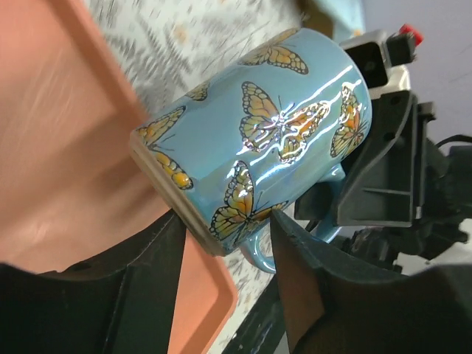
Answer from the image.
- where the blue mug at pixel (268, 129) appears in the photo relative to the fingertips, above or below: above
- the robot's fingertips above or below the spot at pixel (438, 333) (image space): above
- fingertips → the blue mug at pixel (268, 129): 4.9 cm
